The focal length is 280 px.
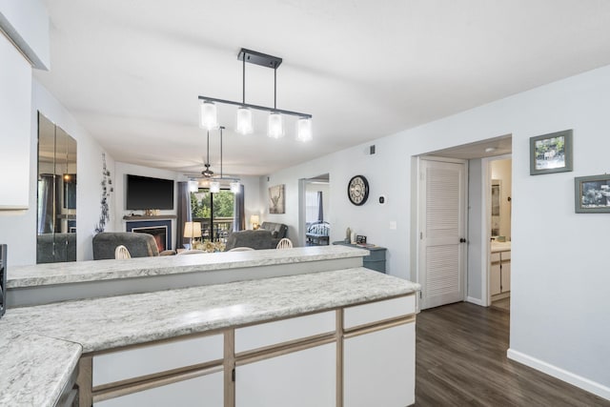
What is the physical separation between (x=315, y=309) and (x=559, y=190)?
2.25 meters

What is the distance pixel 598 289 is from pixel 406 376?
5.30 ft

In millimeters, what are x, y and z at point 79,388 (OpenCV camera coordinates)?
(-850, 697, 1070)

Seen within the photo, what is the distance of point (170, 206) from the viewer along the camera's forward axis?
24.8 feet

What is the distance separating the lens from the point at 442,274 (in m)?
3.96

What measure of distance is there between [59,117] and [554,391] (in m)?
4.83

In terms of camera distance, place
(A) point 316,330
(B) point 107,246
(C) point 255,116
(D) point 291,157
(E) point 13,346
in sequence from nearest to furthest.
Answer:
1. (E) point 13,346
2. (A) point 316,330
3. (C) point 255,116
4. (B) point 107,246
5. (D) point 291,157

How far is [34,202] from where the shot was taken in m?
2.15

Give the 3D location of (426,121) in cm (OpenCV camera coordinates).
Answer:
(143, -97, 335)

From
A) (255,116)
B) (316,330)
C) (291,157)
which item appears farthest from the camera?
(291,157)

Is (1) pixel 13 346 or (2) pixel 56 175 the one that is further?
(2) pixel 56 175

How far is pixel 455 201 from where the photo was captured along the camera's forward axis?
4062 mm

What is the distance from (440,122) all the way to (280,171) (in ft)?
15.7

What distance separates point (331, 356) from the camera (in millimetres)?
1564

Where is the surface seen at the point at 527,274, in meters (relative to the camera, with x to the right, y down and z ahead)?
(1.96, 0.62, 2.50)

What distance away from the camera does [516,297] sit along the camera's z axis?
8.46ft

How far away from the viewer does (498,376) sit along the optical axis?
7.66 ft

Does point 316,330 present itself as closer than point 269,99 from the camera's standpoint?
Yes

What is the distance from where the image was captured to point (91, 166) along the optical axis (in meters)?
4.03

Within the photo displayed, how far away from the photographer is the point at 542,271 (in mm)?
2393

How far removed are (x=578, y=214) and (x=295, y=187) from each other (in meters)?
5.06

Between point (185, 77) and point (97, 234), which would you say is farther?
point (97, 234)

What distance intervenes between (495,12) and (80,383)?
8.28ft
